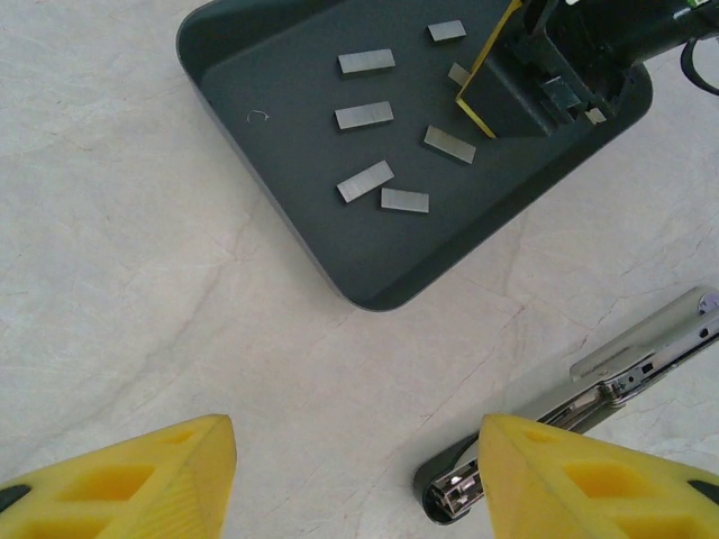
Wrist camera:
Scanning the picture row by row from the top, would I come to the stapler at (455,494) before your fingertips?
no
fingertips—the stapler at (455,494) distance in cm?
roughly 18.1cm
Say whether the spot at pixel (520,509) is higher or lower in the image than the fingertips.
lower
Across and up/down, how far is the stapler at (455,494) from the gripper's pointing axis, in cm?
right: 5.6cm; down: 14.4cm
